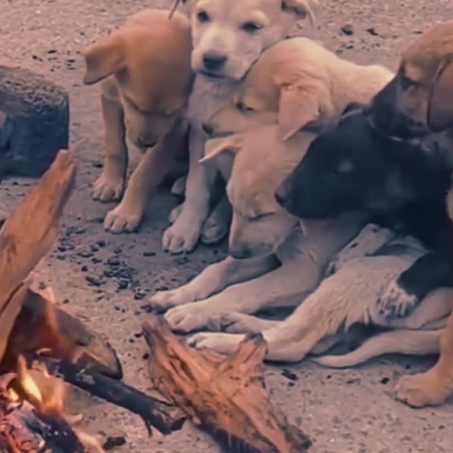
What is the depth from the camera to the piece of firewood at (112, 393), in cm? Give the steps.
Edges: (49, 363), (182, 426)
Real size across the line of sight ≈ 40.8 cm
Size in pixels = √((182 − 49)² + (426 − 363)²) = 147 px
Focal length ≈ 1220 px
Distance from the camera = focal length × real size / size in pixels = 1220 × 40.8 / 147 = 338.6 cm
